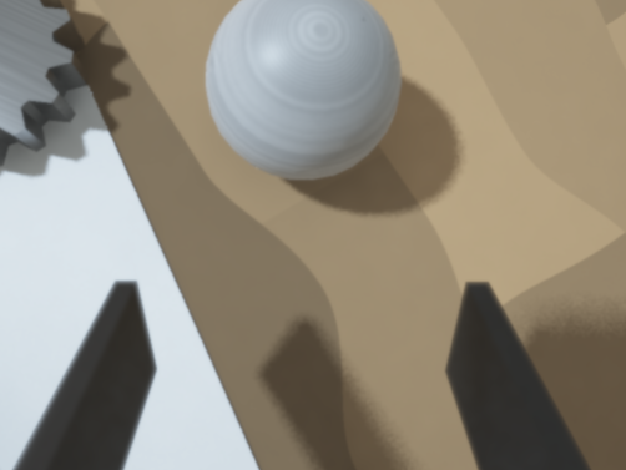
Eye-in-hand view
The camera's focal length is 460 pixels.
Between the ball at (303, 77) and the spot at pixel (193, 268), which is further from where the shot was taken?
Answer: The spot at pixel (193, 268).
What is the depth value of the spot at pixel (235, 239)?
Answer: 12 cm.
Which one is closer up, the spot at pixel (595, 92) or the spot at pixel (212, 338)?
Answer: The spot at pixel (212, 338).
